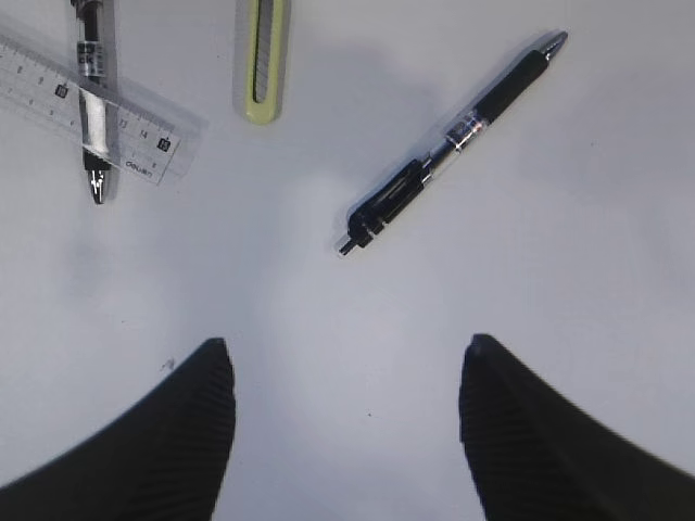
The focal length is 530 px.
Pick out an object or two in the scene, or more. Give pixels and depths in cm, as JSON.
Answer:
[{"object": "ruler", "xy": [142, 130], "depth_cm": 24.5}]

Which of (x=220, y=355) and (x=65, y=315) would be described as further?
(x=65, y=315)

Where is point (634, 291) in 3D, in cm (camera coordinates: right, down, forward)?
(14.5, 2.6, 27.4)

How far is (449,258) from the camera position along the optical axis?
269 mm

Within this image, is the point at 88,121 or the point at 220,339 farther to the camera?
the point at 220,339

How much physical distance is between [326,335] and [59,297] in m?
0.134

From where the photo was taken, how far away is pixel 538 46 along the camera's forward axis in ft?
0.839

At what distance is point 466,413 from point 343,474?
19.3cm

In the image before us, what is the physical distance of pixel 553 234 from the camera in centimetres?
26.9

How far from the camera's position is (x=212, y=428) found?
10.0cm

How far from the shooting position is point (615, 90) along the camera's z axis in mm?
260

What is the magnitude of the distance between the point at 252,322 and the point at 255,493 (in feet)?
0.304

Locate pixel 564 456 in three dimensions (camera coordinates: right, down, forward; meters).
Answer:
(0.029, 0.029, 0.073)

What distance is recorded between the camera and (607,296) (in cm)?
27.4

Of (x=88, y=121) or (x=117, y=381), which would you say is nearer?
(x=88, y=121)

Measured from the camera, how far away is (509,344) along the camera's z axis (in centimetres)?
27.7

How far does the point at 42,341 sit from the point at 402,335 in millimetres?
181

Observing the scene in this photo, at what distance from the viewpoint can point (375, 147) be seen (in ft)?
0.855
